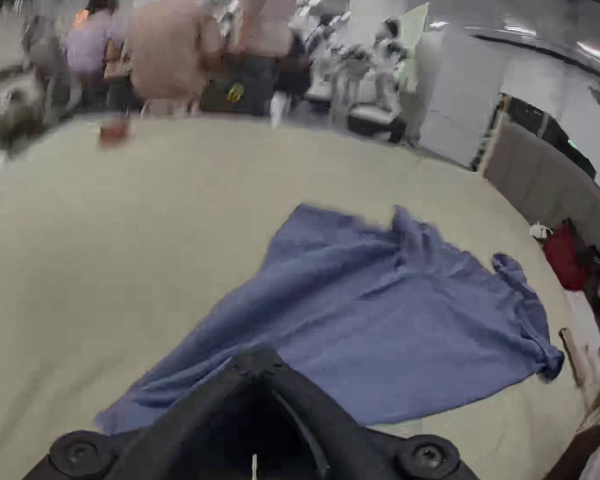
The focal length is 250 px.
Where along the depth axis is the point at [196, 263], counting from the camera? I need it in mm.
298
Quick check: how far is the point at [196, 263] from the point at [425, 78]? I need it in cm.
368
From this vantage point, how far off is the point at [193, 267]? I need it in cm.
29
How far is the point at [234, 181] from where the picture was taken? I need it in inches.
19
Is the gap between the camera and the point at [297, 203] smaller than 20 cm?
Nope
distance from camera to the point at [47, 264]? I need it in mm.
222
